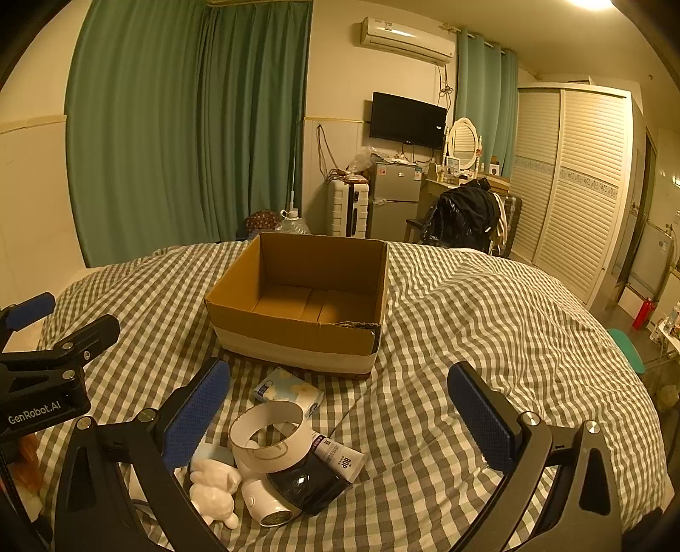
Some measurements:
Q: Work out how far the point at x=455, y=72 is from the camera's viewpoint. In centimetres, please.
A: That's 179.1 centimetres.
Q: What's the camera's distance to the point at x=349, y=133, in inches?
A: 78.3 inches, roughly.
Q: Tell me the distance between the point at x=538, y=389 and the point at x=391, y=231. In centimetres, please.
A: About 188.3 centimetres.
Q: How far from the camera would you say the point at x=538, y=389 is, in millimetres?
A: Around 294 millimetres.
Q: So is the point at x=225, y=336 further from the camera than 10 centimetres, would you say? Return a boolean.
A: true
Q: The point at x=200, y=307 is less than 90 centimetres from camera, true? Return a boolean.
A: true
